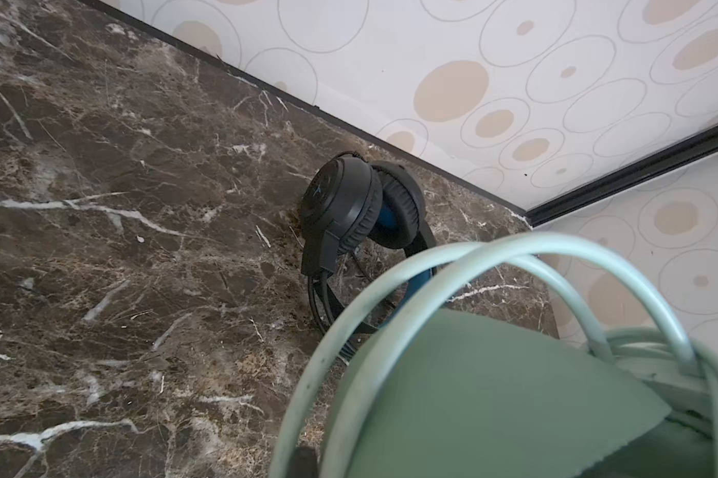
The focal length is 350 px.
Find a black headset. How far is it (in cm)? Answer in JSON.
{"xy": [364, 198], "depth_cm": 33.6}
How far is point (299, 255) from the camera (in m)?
0.394
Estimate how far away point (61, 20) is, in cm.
32.1
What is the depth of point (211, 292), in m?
0.326
